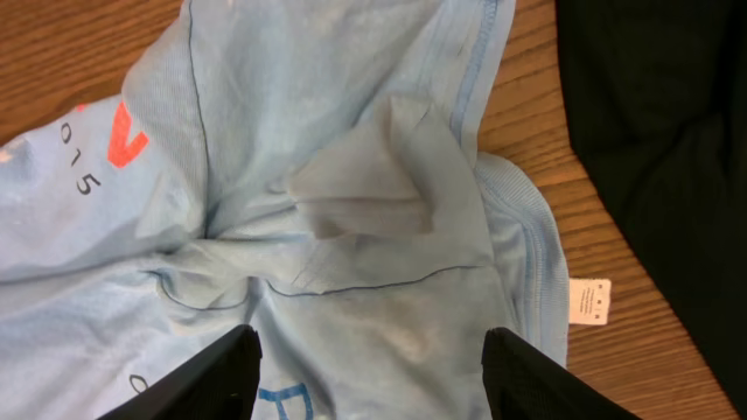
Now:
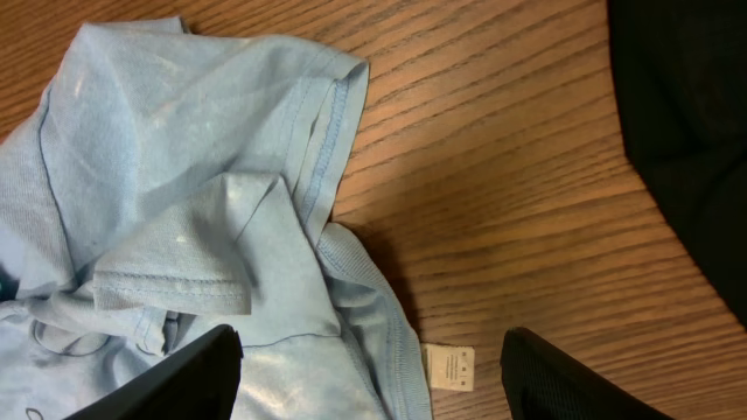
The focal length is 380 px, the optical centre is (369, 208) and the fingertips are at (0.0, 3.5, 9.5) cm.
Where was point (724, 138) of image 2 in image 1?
[653, 132]
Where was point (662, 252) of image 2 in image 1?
[600, 236]
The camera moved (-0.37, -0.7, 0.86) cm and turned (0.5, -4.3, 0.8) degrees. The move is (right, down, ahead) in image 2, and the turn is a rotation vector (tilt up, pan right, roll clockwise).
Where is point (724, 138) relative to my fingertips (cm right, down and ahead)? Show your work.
Match in image 1: (653, 132)
Lens distortion: small
Corrected for the turn = (653, 132) rotated by (-0.5, 4.3, -0.8) degrees = (698, 126)
Disparity in x = 698 - 724 = -26 px
Pixels from centre = 698 - 369 = 329 px
Depth = (focal length * move right - pixels from centre * move ahead) / disparity = (380 * (-0.37) - 329 * 0.86) / (-26) = (-140.6 - 282.94) / (-26) = -423.54 / (-26) = 16.3 cm
Right of the camera: about 15.4 cm
Down from the camera: about -3.1 cm
Offset = (right, down, depth) - fingertips = (15.4, -3.1, 16.3) - (0.0, 3.5, 9.5) = (15.4, -6.6, 6.8) cm
If I closed now, would that point be between the fingertips? no
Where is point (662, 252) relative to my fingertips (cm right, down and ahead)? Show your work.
Match in image 1: (600, 236)
Lens distortion: small, but the shift is too small to rely on once the turn is undone
Depth by eye: about 18.1 cm
Right of the camera = (x - centre x) * depth / focal length = (662 - 369) * 18.1 / 380 = 14.0 cm
Down from the camera = (y - centre y) * depth / focal length = (252 - 208) * 18.1 / 380 = 2.1 cm
Offset = (right, down, depth) - fingertips = (14.0, 2.1, 18.1) - (0.0, 3.5, 9.5) = (14.0, -1.4, 8.6) cm
If I closed now, would that point be between the fingertips? no
